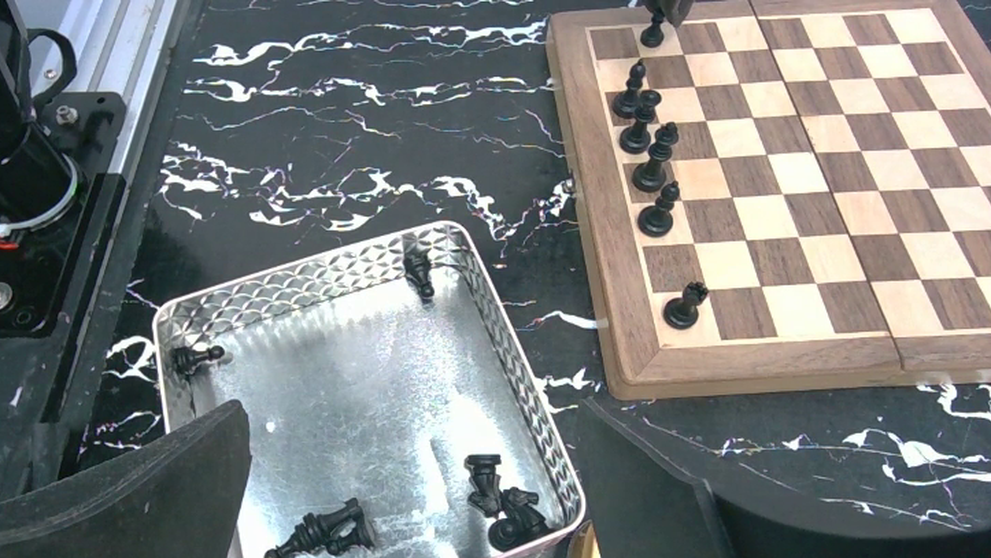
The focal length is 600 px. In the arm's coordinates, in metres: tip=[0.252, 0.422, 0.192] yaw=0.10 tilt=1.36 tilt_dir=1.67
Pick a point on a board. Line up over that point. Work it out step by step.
Board: pixel (834, 167)
Going straight down, the gripper lands at: (420, 529)
Offset right in the image ≈ 0.254 m
Offset up in the image ≈ 0.200 m
Image right, in the arm's axes = (cos(yaw), sin(yaw)) = (cos(0.10), sin(0.10)) = (0.995, 0.100)
Image up, in the arm's axes = (-sin(yaw), cos(yaw)) = (-0.100, 0.995)
Move = offset right × image right + offset up × image up = 0.254 × (0.995, 0.100) + 0.200 × (-0.100, 0.995) = (0.233, 0.224) m
Goal = tip + move = (0.252, 0.422) + (0.233, 0.224) = (0.485, 0.646) m
Length of the move = √(0.233² + 0.224²) = 0.323 m
Lined up before moving (within 0.02 m)? 0.323 ≥ 0.02, so no
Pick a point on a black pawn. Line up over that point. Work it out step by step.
Black pawn: pixel (657, 220)
Going straight down, the gripper lands at: (420, 529)
Offset right in the image ≈ 0.138 m
Offset up in the image ≈ 0.160 m
Image right, in the arm's axes = (cos(yaw), sin(yaw)) = (cos(0.10), sin(0.10)) = (0.995, 0.100)
Image up, in the arm's axes = (-sin(yaw), cos(yaw)) = (-0.100, 0.995)
Move = offset right × image right + offset up × image up = 0.138 × (0.995, 0.100) + 0.160 × (-0.100, 0.995) = (0.121, 0.173) m
Goal = tip + move = (0.252, 0.422) + (0.121, 0.173) = (0.373, 0.595) m
Length of the move = √(0.121² + 0.173²) = 0.211 m
Lined up before moving (within 0.02 m)? 0.211 ≥ 0.02, so no
